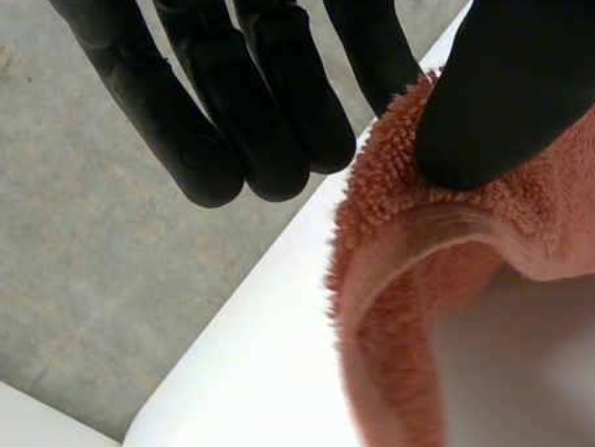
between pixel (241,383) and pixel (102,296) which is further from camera pixel (102,296)
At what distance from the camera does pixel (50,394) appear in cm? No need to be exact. I'd say 70 centimeters.
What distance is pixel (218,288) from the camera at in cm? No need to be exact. It's 75 centimeters away.
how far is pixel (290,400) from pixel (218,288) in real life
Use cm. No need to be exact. 31 centimeters
